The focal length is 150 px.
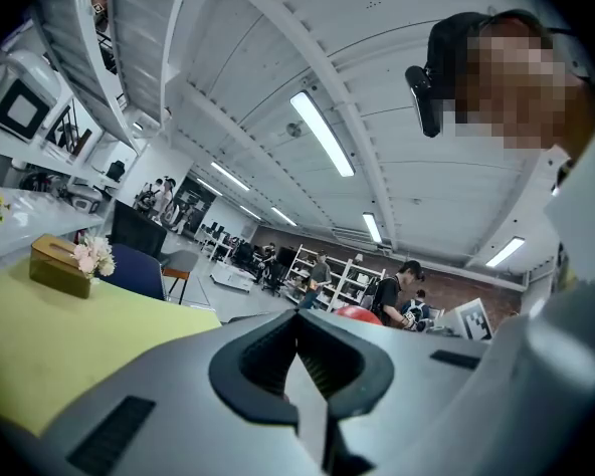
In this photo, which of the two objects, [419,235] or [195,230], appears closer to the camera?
[419,235]

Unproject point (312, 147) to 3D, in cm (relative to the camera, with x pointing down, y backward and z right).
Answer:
(-150.3, -228.3, 24.8)

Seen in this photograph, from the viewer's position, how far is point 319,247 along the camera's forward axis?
4961 mm

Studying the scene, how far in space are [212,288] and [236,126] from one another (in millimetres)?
3236

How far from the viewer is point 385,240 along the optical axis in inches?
157.17

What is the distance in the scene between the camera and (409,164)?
1.713 metres

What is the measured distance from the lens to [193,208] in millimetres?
4685

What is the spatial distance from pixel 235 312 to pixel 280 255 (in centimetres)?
269.9

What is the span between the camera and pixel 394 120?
1.281 metres

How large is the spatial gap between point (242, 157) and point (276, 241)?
2971 millimetres

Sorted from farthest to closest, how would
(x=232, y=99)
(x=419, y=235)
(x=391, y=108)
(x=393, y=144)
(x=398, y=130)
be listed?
(x=419, y=235) → (x=232, y=99) → (x=393, y=144) → (x=398, y=130) → (x=391, y=108)

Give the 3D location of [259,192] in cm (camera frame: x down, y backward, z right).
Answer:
(-154.9, -491.4, -126.7)

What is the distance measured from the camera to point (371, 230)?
322.9cm

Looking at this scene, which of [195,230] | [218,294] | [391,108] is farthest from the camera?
[195,230]

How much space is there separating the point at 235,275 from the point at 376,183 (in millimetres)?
3443

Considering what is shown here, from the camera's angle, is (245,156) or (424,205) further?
(245,156)

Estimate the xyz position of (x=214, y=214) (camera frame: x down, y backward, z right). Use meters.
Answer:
(-0.794, -4.679, -2.783)

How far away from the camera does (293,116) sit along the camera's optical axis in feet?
6.008

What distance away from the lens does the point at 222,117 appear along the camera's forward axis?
83.63 inches

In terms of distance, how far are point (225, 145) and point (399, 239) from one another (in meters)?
5.085

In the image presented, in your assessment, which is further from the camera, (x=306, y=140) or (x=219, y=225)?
(x=219, y=225)

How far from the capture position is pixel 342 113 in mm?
1316

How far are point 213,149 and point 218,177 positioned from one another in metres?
1.190
